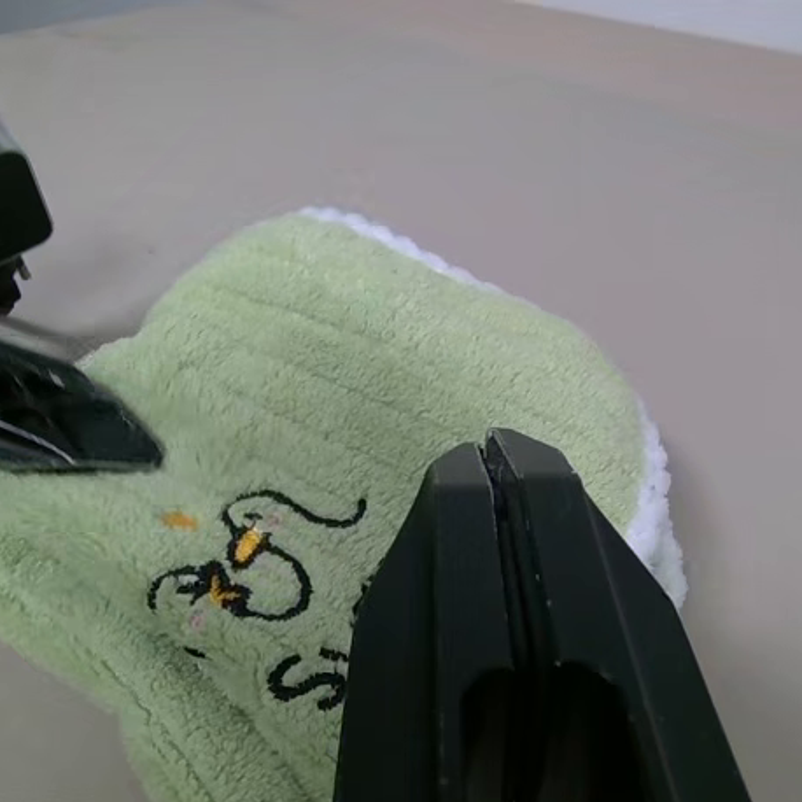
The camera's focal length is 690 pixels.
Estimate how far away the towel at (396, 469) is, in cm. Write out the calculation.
Actual span ≈ 12.0 cm
Opposite edges: (113, 711), (568, 324)
Apparent span = √((568 − 113)² + (711 − 324)²) = 597 px
Depth = focal length × actual span / apparent span = 690 × 12.0 / 597 = 13.9 cm
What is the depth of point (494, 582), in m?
0.065
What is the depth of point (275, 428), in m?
0.144
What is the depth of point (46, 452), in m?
0.144
